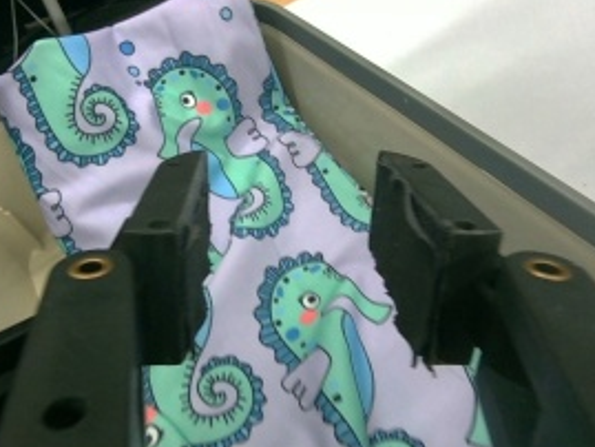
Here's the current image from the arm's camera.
[INFO] foreground pick, the surface at [244, 160] vs the surface at [525, 34]: surface at [244, 160]
[INFO] sensor-to-surface at [297, 235] distance (inches): 8.8
[INFO] the surface at [472, 107] depth (inches): 12.5
